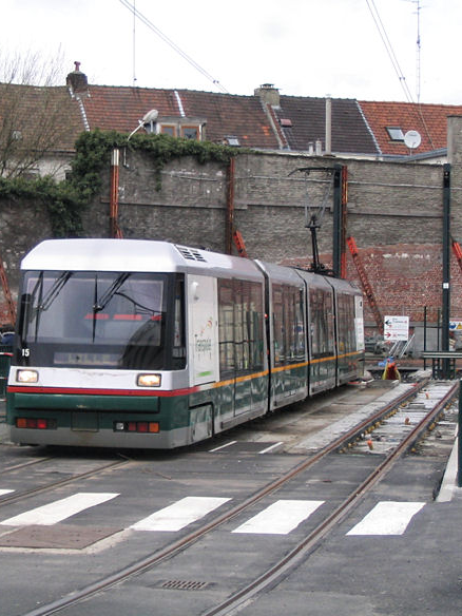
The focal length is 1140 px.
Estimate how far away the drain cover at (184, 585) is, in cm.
828.9
